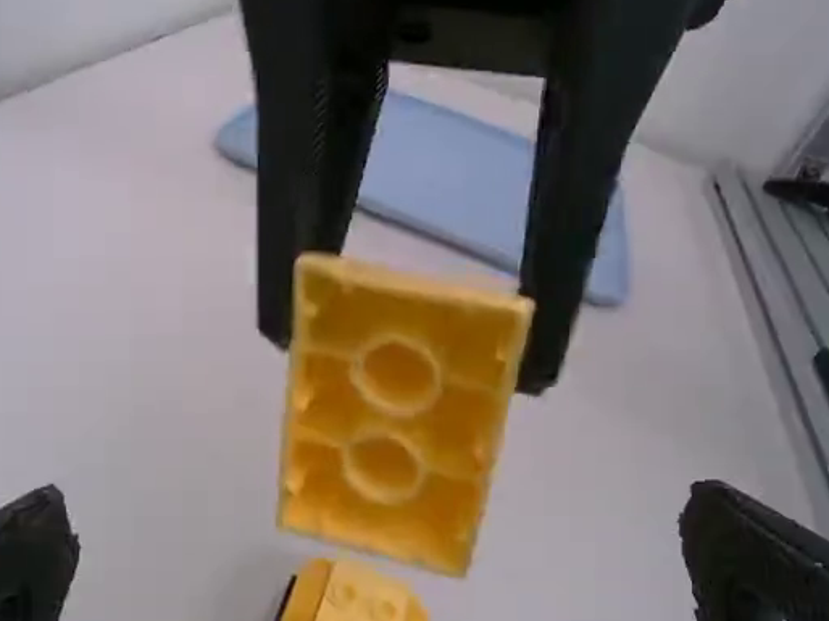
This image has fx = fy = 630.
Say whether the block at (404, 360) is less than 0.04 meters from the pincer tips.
yep
